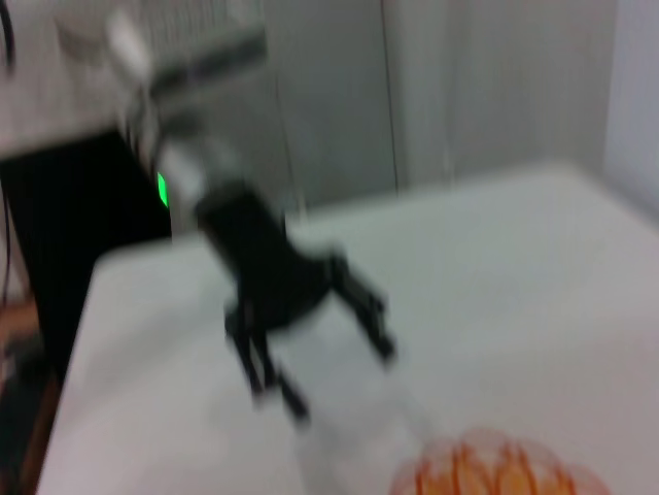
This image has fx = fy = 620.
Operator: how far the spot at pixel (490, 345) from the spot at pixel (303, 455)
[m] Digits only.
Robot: 0.169
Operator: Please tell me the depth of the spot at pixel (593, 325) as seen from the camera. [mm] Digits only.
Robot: 492
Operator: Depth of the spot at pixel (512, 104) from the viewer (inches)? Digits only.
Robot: 36.0
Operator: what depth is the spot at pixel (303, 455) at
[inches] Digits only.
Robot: 16.2
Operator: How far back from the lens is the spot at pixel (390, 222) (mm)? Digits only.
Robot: 661
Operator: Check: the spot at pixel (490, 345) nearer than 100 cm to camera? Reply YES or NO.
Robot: YES
